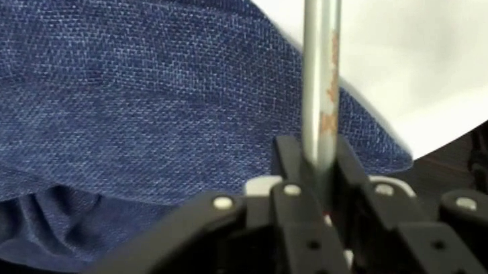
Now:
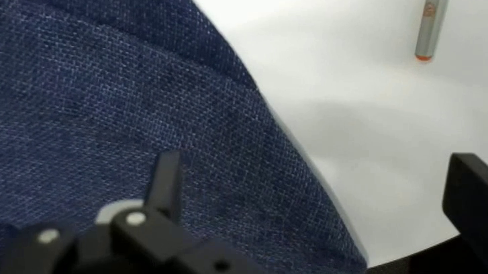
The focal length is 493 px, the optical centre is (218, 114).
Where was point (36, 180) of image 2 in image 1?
[84, 147]
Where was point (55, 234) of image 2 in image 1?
on the gripper
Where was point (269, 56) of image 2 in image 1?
out of view
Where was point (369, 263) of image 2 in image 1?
[414, 155]
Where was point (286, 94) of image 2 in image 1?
[295, 14]
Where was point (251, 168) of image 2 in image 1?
[278, 94]
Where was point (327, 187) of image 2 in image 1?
[358, 94]
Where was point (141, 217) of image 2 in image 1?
on the gripper
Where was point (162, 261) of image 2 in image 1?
on the gripper
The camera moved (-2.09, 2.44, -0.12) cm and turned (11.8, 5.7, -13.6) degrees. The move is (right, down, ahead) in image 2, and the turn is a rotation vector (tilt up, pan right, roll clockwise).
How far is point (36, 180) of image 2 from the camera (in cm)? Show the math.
In image 1: (84, 147)
Lens distortion: small
With the camera's turn undone = (84, 147) rotated by (-11.8, -5.7, 13.6) degrees = (8, 213)
Shift in y = 213 - 180 = 33 px
Pixels from centre = 213 - 114 = 99 px
Depth = (focal length * move down - pixels from centre * move ahead) / shift = (493 * 2.44 - 99 * (-0.12)) / 33 = (1202.92 - (-11.88)) / 33 = 1214.8 / 33 = 36.8 cm
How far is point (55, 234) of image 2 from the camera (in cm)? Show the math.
In image 1: it moves with the camera, so can't triangulate
Depth ~ 10.7 cm
